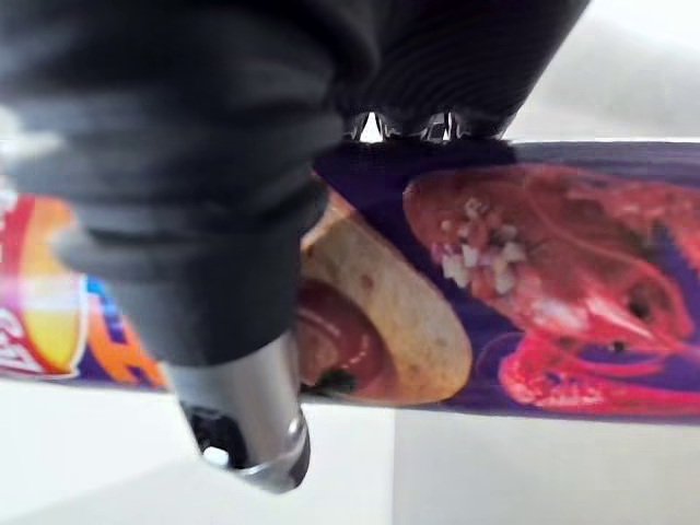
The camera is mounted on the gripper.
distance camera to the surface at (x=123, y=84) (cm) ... 3.9
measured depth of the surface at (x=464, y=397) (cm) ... 8.4
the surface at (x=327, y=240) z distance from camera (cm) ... 8.0
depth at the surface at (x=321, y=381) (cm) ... 8.6
